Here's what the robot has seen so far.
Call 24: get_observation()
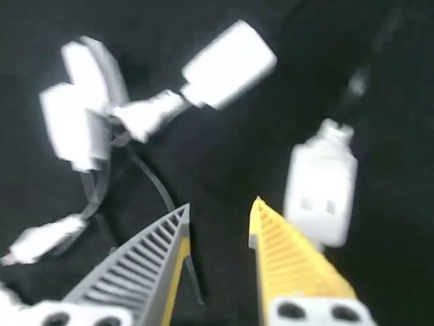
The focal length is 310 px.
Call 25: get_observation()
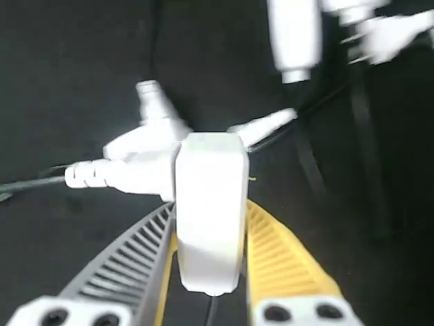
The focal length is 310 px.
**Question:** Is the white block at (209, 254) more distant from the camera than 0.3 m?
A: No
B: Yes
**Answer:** A

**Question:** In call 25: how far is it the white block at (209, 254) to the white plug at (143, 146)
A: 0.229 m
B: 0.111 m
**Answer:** B

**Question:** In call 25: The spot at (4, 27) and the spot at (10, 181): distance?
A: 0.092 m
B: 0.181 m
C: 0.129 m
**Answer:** C

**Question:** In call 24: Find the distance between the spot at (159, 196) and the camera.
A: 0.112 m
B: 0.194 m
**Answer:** B

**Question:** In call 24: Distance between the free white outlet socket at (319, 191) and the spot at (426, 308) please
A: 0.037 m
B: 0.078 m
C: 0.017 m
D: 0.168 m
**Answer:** B

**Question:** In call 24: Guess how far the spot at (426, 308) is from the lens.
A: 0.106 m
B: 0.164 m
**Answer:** B

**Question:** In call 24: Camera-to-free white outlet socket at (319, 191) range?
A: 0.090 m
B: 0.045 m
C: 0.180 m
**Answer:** C

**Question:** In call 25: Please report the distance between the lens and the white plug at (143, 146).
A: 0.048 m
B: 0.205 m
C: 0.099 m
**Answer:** B

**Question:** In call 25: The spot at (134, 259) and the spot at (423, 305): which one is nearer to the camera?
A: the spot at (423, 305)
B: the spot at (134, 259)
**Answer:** B

